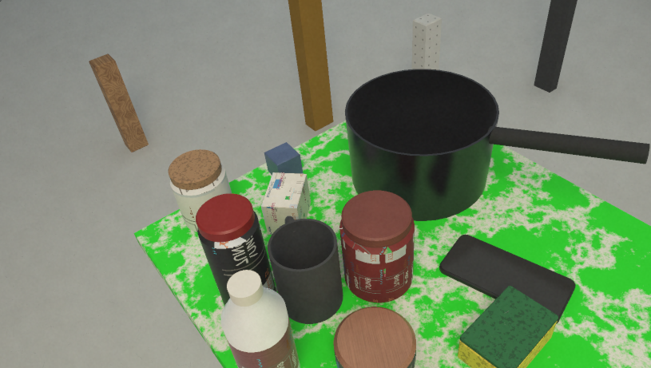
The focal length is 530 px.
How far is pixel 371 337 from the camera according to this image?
544 mm

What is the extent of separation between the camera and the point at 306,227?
59.9 cm

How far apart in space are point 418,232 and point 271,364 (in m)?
0.279

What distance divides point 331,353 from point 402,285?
0.109 m

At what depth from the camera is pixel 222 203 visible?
0.550m

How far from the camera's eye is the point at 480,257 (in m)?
0.641

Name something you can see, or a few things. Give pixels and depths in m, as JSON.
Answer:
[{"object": "sponge", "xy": [506, 335], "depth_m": 0.527}, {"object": "can", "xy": [375, 344], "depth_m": 0.538}, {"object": "box", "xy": [285, 199], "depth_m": 0.679}, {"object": "phone", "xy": [504, 271], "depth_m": 0.623}]

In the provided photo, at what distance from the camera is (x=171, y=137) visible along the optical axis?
93.13 inches

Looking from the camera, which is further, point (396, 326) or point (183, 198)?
point (183, 198)

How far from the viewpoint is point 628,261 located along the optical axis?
2.057 ft

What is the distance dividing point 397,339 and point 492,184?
0.306 meters

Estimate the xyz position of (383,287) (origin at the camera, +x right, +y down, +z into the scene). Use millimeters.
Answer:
(64, 116, 589)

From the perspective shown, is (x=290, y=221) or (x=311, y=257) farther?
(x=311, y=257)

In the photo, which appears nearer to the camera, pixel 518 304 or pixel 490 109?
pixel 518 304

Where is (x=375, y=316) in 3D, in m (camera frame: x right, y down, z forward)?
(0.053, 0.141, 0.562)

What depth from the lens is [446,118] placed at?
2.644 feet

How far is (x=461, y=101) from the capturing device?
0.770 meters

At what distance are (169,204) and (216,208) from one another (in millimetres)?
1571
